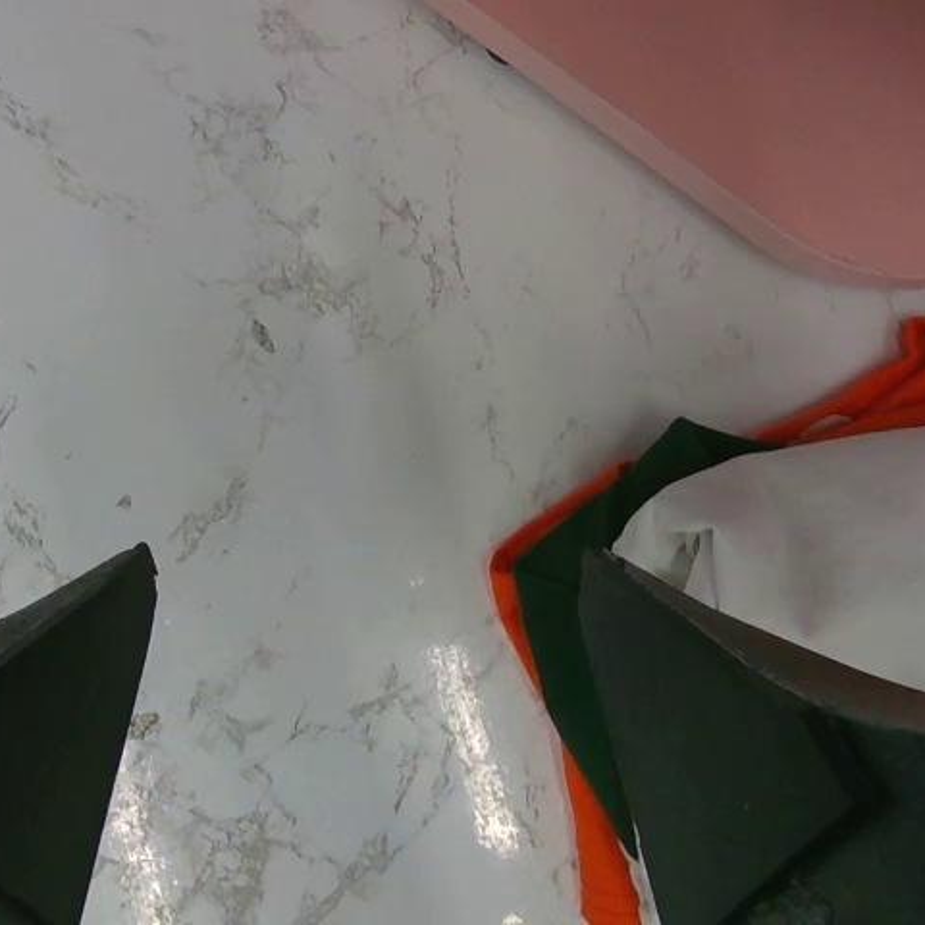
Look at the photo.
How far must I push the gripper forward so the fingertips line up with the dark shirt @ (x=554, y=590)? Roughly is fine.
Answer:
52 mm
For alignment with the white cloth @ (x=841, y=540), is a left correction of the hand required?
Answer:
no
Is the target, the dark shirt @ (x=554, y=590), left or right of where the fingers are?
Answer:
right
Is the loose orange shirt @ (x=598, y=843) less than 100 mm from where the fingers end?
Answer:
no
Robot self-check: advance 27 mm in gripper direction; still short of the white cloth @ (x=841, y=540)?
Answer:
yes
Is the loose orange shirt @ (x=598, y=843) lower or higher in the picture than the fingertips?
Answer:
lower
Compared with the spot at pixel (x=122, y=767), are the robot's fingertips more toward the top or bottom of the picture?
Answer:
top
